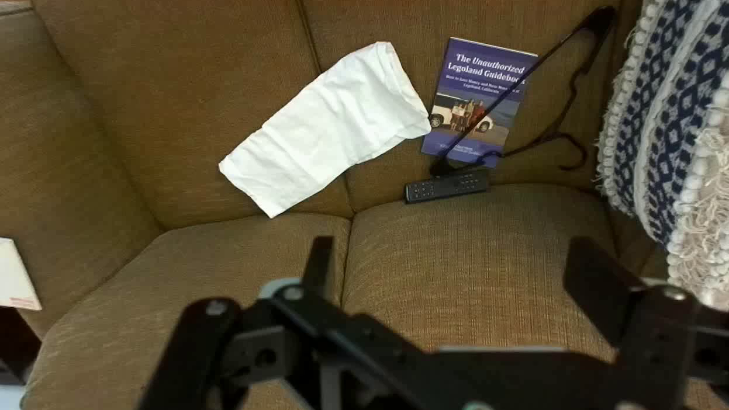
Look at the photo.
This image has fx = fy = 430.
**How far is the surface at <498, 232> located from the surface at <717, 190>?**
35 cm

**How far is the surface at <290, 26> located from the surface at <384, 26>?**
18 cm

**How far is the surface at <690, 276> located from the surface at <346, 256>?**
57 cm

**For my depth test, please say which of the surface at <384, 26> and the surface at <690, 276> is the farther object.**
the surface at <384, 26>

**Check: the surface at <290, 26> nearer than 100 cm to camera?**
yes

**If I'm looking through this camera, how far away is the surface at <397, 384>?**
8 cm

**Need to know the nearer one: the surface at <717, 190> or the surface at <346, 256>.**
the surface at <717, 190>

